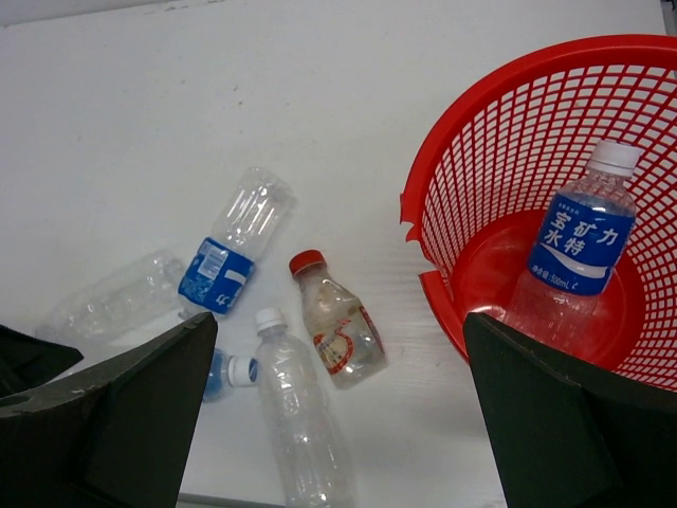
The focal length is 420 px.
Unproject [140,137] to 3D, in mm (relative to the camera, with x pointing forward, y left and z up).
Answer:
(589, 290, 171)

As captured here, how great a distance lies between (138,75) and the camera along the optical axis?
2.046 ft

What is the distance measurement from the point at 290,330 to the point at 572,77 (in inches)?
13.73

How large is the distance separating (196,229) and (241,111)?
17.4 centimetres

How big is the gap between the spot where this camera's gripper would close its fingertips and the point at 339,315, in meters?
0.275

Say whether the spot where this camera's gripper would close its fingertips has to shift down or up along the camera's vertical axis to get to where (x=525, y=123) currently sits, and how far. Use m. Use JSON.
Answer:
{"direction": "up", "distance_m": 0.126}

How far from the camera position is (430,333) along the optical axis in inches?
17.07

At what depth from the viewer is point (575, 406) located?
7.8 centimetres

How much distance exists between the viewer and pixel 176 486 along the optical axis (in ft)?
0.376

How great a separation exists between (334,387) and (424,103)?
0.354 meters

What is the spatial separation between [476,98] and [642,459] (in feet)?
0.793

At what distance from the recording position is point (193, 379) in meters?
0.127

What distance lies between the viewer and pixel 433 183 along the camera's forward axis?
266 mm

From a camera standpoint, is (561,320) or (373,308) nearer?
(561,320)

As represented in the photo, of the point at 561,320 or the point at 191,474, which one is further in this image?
the point at 191,474

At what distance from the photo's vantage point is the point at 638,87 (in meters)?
0.273

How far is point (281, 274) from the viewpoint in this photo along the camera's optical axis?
1.595 ft

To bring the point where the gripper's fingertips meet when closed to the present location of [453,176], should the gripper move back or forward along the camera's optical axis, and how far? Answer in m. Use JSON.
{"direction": "forward", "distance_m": 0.150}

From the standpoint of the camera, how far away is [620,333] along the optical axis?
1.266 ft

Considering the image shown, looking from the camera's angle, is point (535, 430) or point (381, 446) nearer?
point (535, 430)

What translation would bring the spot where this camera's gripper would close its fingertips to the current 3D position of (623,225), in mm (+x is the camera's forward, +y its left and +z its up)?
(144, -201, 45)

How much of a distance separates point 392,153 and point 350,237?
4.55 inches

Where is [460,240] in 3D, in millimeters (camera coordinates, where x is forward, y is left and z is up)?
(407, -114, 16)

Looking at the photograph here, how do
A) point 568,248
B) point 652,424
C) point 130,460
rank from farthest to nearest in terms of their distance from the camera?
point 568,248 > point 130,460 > point 652,424

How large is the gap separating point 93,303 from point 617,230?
0.569m

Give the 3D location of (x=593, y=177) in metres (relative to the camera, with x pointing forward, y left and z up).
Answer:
(0.307, -0.186, 0.059)

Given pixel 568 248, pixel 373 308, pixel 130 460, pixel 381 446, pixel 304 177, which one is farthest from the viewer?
pixel 304 177
